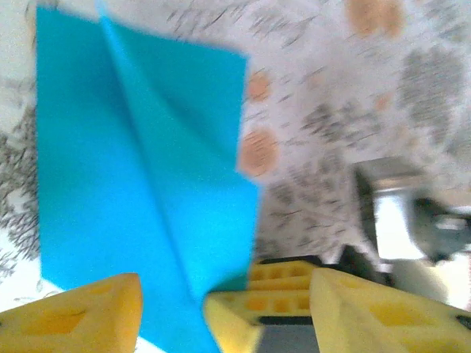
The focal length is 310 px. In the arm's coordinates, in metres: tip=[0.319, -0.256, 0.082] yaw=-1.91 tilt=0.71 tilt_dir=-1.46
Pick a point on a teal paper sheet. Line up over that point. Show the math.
Teal paper sheet: pixel (143, 195)
Going straight down, the gripper lands at: (140, 229)
Gap right in the image ≈ 0.002 m
Gap up in the image ≈ 0.016 m
Image right, in the arm's axes = (cos(yaw), sin(yaw)) = (cos(-1.91), sin(-1.91)) = (-0.333, -0.943)
Image up, in the arm's axes = (-sin(yaw), cos(yaw)) = (0.943, -0.333)
Move = gap right · image right + gap up · image up = 0.002 · (-0.333, -0.943) + 0.016 · (0.943, -0.333) = (0.014, -0.007) m
Target = tip + move = (0.319, -0.256) + (0.014, -0.007) = (0.333, -0.263) m
Distance to move = √(0.014² + (-0.007)²) = 0.016 m
Lined up to begin with (within 0.02 m)? 0.016 < 0.02, so yes
